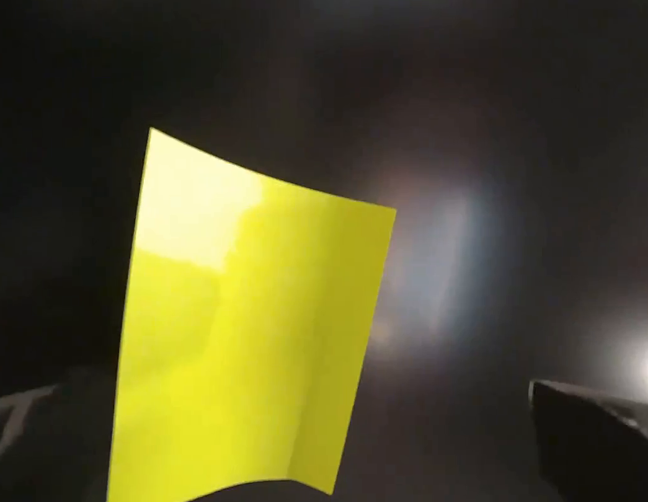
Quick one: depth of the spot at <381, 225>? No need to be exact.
It's roughly 15 centimetres from the lens.
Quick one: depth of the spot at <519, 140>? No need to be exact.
It's roughly 18 centimetres from the lens.
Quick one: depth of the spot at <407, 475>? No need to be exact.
It's roughly 17 centimetres from the lens.
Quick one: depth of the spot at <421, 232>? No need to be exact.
It's roughly 17 centimetres from the lens.
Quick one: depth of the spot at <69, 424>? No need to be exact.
It's roughly 9 centimetres from the lens.
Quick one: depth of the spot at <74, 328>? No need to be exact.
It's roughly 14 centimetres from the lens.
